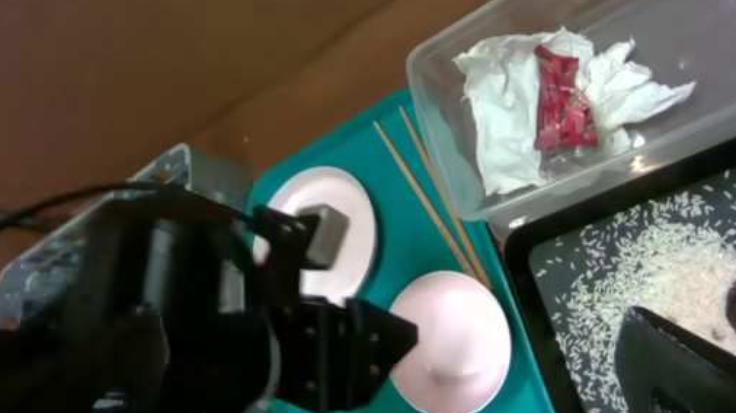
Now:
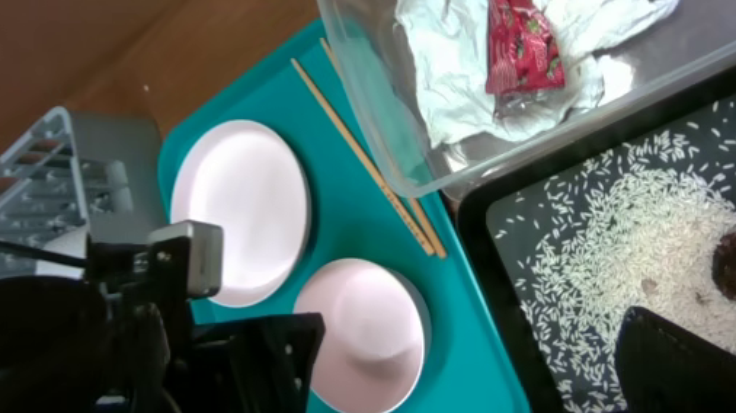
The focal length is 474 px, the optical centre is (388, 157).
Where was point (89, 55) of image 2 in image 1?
[205, 110]
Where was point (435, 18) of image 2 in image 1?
[496, 93]
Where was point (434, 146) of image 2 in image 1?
[488, 194]
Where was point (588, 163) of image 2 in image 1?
[618, 216]
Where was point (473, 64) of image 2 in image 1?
[524, 131]
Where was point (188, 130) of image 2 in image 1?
[280, 172]
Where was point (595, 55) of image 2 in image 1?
[625, 128]
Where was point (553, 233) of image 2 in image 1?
[587, 274]
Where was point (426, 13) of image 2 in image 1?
[489, 90]
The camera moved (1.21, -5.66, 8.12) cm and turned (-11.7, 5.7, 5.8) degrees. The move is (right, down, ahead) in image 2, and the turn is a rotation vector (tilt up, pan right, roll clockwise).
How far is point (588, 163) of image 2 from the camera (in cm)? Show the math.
In image 1: (618, 216)
Lens distortion: small
Corrected for the turn = (618, 216) rotated by (11.7, -5.7, -5.8) degrees = (562, 98)
Shift in y = 98 - 163 = -65 px
Pixels from centre = 98 - 157 = -59 px
Depth = (focal length * move down - pixels from centre * move ahead) / shift = (474 * (-5.66) - (-59) * 8.12) / (-65) = (-2682.84 - (-479.08)) / (-65) = -2203.76 / (-65) = 33.9 cm
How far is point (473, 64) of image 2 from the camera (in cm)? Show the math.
In image 1: (524, 131)
Lens distortion: small
Corrected for the turn = (524, 131) rotated by (11.7, -5.7, -5.8) degrees = (470, 22)
Shift in y = 22 - 64 = -42 px
Pixels from centre = 22 - 157 = -135 px
Depth = (focal length * move down - pixels from centre * move ahead) / shift = (474 * (-5.66) - (-135) * 8.12) / (-42) = (-2682.84 - (-1096.2)) / (-42) = -1586.64 / (-42) = 37.8 cm
